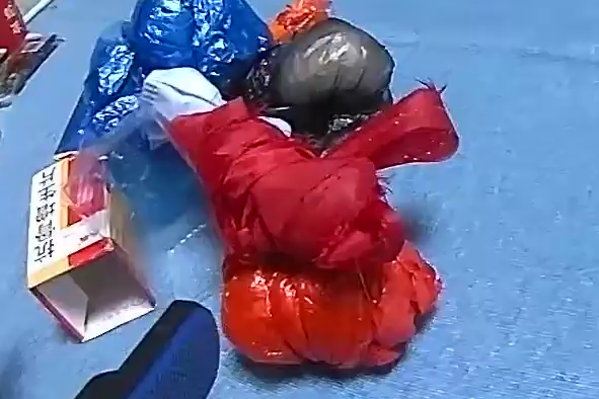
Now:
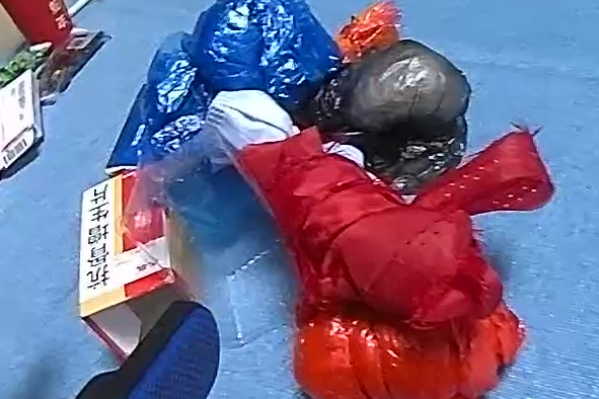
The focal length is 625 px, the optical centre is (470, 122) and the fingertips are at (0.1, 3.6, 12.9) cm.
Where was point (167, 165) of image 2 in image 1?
[107, 142]
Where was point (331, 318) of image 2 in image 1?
[253, 271]
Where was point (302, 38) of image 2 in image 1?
[231, 19]
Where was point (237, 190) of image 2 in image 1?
[176, 169]
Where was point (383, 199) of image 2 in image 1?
[295, 152]
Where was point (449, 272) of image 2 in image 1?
[352, 214]
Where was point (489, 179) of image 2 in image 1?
[394, 131]
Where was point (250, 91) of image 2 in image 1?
[183, 69]
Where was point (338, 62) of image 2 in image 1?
[267, 42]
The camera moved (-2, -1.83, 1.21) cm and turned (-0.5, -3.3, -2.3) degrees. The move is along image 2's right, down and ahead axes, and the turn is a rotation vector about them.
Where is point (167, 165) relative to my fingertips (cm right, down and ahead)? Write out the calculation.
Same point in image 1: (107, 142)
Lens distortion: too large to triangulate
Depth by eye ≈ 25.1 cm
Right of the camera ≈ -13.3 cm
Down from the camera ≈ 1.9 cm
From the fingertips = (right, down, depth) - fingertips = (-13.3, 1.9, 25.1) - (0.1, 3.6, 12.9) = (-13.4, -1.7, 12.2) cm
Would closing now pinch that exact spot? no
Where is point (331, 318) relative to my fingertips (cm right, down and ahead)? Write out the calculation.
Same point in image 1: (253, 271)
Lens distortion: significant, but it mostly cancels in the depth
Corrected for the turn = (253, 271) rotated by (0.5, 3.3, 2.3) degrees = (287, 255)
Parallax in y = 255 - 318 = -63 px
Pixels from centre = 255 - 122 = 133 px
Depth = (focal length × move down - pixels from centre × move ahead) / parallax = (625 × (-1.83) - 133 × 1.21) / (-63) = (-1143.75 - 160.93) / (-63) = -1304.68 / (-63) = 20.7 cm
Right of the camera ≈ -4.8 cm
Down from the camera ≈ 6.8 cm
From the fingertips = (right, down, depth) - fingertips = (-4.8, 6.8, 20.7) - (0.1, 3.6, 12.9) = (-4.9, 3.2, 7.8) cm
Would closing now pinch that exact spot? no
